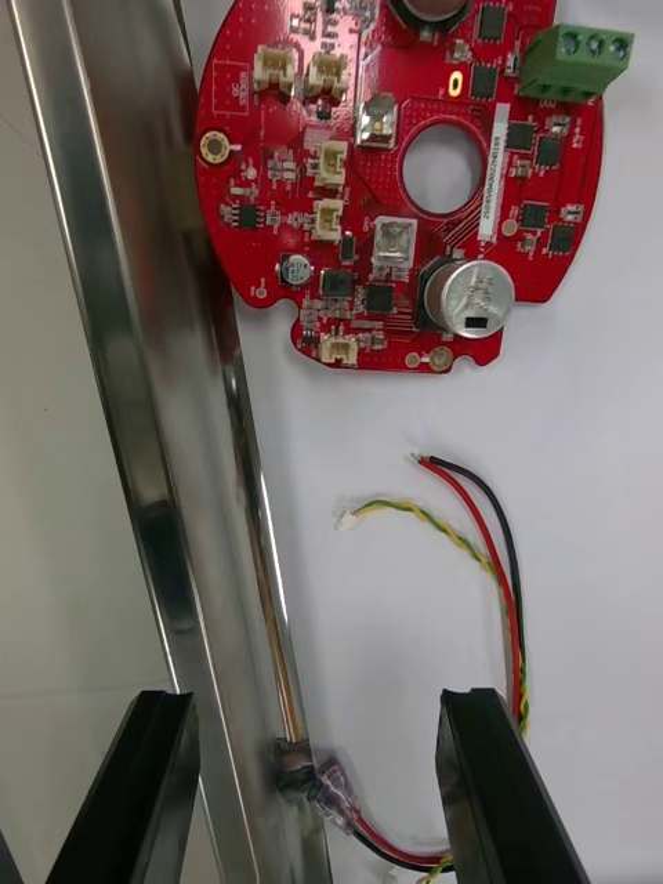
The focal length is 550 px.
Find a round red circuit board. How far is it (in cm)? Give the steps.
Position in the image: (401, 181)
Opposite edges: (195, 169), (595, 193)
Apparent size = sqrt((595 - 195)^2 + (193 - 169)^2) = 401 px
Physical size: about 8.9 cm
Distance = focal length * physical size / apparent size = 550 * 8.9 / 401 = 12.2 cm
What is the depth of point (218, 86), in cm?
11.0
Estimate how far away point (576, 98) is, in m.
0.12
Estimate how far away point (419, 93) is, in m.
0.11
